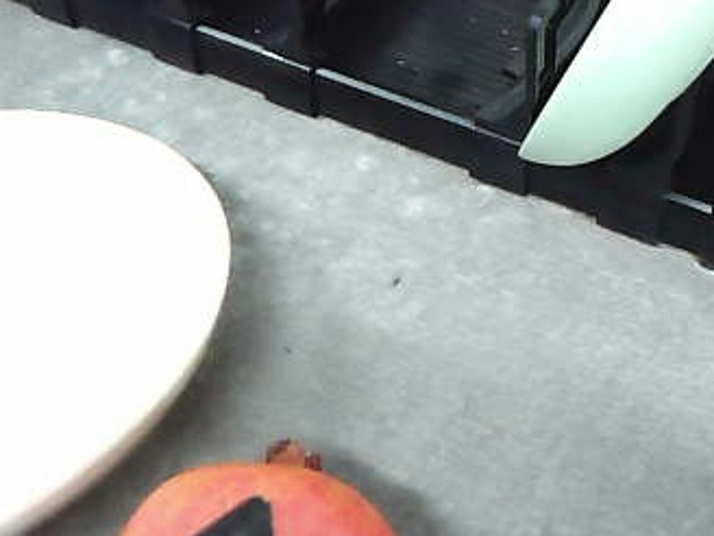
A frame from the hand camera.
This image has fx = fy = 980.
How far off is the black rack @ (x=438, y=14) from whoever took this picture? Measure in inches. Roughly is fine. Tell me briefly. That's 16 inches.
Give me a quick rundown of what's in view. A grey surface with a white round-edged object, probably a plate, cut off at the left. At the bottom is a red-orange pomegranate-like fruit with a dark pointed shape in front of it. A black plastic rack runs across the top, with a pale green, curved-edged object in it at the upper right.
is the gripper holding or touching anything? Can't tell from this view
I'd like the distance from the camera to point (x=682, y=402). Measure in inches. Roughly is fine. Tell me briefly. 12 inches.
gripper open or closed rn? Not clear from this frame
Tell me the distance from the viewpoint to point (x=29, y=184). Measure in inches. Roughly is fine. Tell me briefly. It's about 15 inches away.
